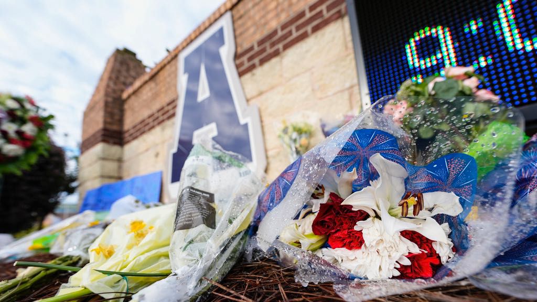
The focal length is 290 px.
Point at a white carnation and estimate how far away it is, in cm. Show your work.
Position in the image: (374, 252)
Opposite edges: (318, 255), (418, 247)
Span in pixels = √((418 − 318)² + (255 − 247)²) = 100 px
Real span ≈ 10.8 cm
Depth = focal length × real span / span in pixels = 290 × 10.8 / 100 = 31.3 cm
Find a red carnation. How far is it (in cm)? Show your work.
Position in the image: (339, 223)
Opposite edges: (322, 203), (359, 247)
Span in pixels = √((359 − 322)² + (247 − 203)²) = 57 px
Real span ≈ 6.7 cm
Depth = focal length × real span / span in pixels = 290 × 6.7 / 57 = 34.1 cm
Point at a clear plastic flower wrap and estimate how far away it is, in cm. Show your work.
Position in the image: (397, 197)
Opposite edges: (261, 249), (519, 150)
Span in pixels = √((519 − 261)² + (249 − 150)²) = 276 px
Real span ≈ 30.9 cm
Depth = focal length × real span / span in pixels = 290 × 30.9 / 276 = 32.5 cm
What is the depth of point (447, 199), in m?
0.320
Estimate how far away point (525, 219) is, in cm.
29.4
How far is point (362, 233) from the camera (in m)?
0.326
